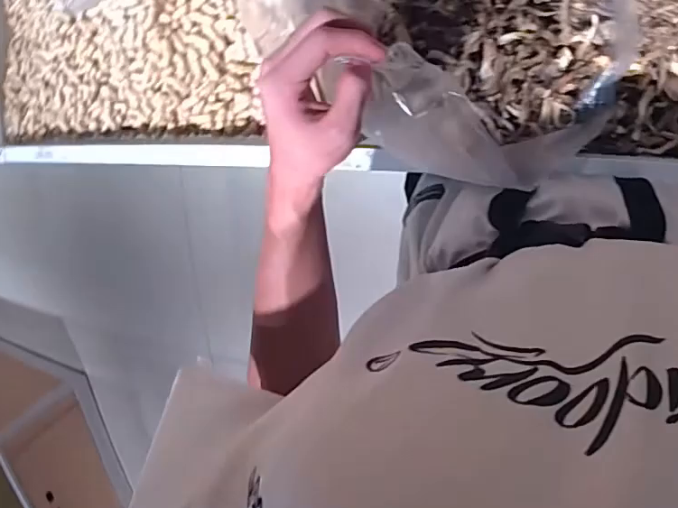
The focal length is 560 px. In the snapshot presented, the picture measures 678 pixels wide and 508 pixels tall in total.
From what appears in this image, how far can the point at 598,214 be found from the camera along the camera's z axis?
1.316ft

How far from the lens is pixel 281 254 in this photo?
1.342 ft

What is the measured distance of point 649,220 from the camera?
15.40 inches

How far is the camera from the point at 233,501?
0.230 m

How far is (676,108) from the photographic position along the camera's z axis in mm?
521

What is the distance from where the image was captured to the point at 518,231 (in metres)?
0.421

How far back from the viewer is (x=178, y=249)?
2257 millimetres

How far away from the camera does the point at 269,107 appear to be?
1.106 feet

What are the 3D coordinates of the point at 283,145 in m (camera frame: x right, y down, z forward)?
(-0.038, -0.069, 0.357)

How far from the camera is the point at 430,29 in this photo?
0.473 m

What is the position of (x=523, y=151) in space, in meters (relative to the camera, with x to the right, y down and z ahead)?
(0.169, -0.095, 0.485)
